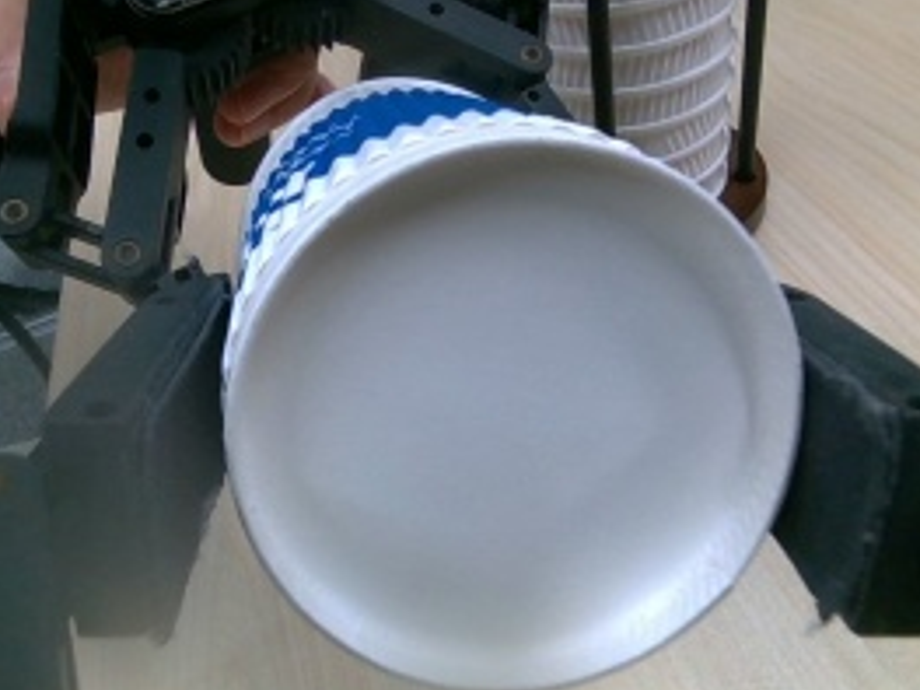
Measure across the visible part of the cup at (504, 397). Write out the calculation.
Actual size ≈ 5.8 cm
Opposite edges: (228, 342), (790, 455)
Size in pixels = √((790 − 228)² + (455 − 342)²) = 573 px
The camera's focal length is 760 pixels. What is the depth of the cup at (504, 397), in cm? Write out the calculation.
Depth = focal length × actual size / size in pixels = 760 × 5.8 / 573 = 7.7 cm
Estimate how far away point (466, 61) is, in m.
0.17
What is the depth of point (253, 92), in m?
0.20
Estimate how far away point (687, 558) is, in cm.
7.9
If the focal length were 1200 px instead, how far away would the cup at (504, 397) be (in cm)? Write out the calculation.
Depth = focal length × actual size / size in pixels = 1200 × 5.8 / 573 = 12.1 cm
